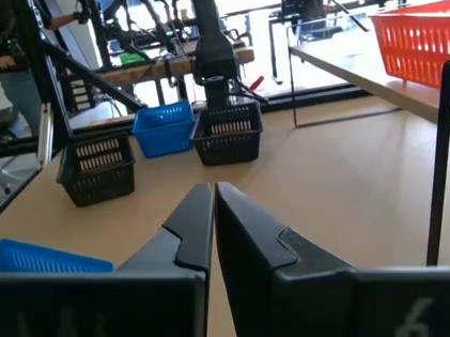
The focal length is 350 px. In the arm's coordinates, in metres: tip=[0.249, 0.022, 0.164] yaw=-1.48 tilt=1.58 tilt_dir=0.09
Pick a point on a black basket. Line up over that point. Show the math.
Black basket: at (79, 180)
Spot straight below the gripper: below the picture
Error right in the picture: about -0.197 m
Error up in the picture: about 0.365 m
Picture right, in the arm's axes = (cos(yaw), sin(yaw)) = (cos(-1.48), sin(-1.48)) = (0.091, -0.996)
Picture up, in the arm's axes = (-sin(yaw), cos(yaw)) = (0.996, 0.091)
Move = error right * picture right + error up * picture up = -0.197 * (0.091, -0.996) + 0.365 * (0.996, 0.091) = (0.346, 0.229) m
Goal = tip + move = (0.249, 0.022) + (0.346, 0.229) = (0.595, 0.251) m
Length of the move = sqrt(0.346^2 + 0.229^2) = 0.415 m
Lined up already (within 0.02 m)? 0.415 >= 0.02, so no
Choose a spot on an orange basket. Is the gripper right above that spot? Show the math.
Orange basket: at (429, 33)
Spot straight below the gripper: below the picture
Error right in the picture: about 0.166 m
Error up in the picture: about 0.161 m
Picture right, in the arm's axes = (cos(yaw), sin(yaw)) = (cos(-1.48), sin(-1.48)) = (0.091, -0.996)
Picture up, in the arm's axes = (-sin(yaw), cos(yaw)) = (0.996, 0.091)
Move = error right * picture right + error up * picture up = 0.166 * (0.091, -0.996) + 0.161 * (0.996, 0.091) = (0.175, -0.151) m
Goal = tip + move = (0.249, 0.022) + (0.175, -0.151) = (0.424, -0.129) m
Length of the move = sqrt(0.175^2 + (-0.151)^2) = 0.231 m
Lined up (within 0.02 m)? 0.231 >= 0.02, so no
